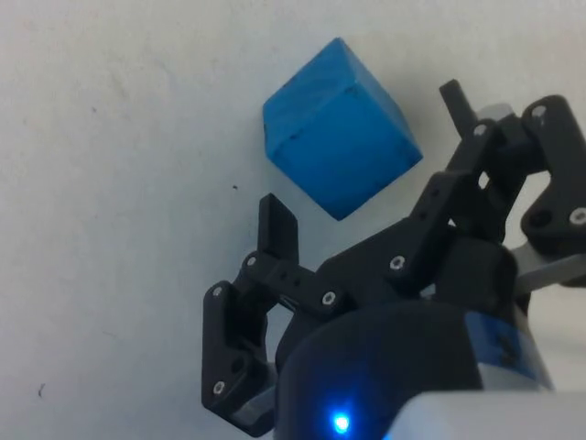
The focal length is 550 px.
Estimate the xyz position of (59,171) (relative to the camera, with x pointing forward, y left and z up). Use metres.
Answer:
(0.286, 0.120, 0.030)

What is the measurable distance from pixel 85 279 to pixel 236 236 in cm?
9.4

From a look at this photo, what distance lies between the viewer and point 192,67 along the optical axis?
0.847 feet

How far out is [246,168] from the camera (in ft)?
0.960

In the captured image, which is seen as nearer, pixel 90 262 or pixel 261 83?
pixel 261 83

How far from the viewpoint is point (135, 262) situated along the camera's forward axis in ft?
1.069

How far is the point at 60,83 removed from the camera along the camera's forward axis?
0.259 metres

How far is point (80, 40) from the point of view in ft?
0.813

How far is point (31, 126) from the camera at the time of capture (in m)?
0.270

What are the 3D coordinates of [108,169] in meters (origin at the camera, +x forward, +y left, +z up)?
(0.287, 0.095, 0.031)

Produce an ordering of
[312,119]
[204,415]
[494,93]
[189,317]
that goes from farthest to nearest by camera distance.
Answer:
1. [204,415]
2. [189,317]
3. [494,93]
4. [312,119]

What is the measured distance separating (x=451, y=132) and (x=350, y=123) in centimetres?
8.6

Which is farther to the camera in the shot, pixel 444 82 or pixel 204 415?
pixel 204 415

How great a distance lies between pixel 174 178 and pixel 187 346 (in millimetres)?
132

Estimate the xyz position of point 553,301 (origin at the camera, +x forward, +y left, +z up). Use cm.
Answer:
(37.1, -17.1, -4.7)

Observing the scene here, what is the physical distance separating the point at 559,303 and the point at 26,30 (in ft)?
1.141

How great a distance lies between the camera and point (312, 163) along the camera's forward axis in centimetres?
23.8

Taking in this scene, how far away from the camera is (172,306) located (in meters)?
0.349

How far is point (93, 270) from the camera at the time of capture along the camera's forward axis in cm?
32.7

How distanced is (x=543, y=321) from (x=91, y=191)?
302 mm

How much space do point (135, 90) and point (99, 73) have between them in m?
0.017

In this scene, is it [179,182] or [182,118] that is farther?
[179,182]

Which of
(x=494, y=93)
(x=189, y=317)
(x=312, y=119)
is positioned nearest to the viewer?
(x=312, y=119)
